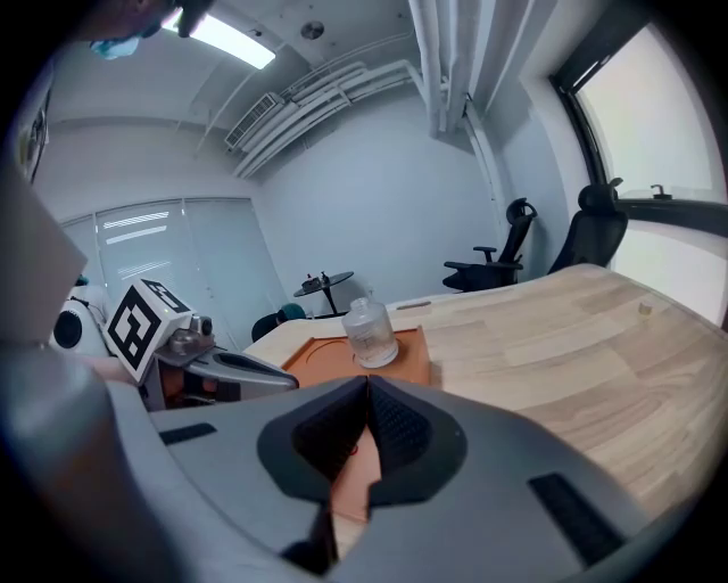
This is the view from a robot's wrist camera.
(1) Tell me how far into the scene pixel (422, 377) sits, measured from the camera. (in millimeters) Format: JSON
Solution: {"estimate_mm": 209}
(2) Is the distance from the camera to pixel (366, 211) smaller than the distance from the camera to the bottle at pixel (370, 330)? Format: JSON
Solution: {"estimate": false}
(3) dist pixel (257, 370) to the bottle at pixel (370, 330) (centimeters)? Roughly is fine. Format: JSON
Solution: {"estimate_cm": 14}
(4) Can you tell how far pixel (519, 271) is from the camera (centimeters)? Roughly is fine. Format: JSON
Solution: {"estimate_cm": 134}
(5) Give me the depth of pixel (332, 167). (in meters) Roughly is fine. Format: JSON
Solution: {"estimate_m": 1.95}
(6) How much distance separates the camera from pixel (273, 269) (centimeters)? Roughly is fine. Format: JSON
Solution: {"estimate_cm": 253}
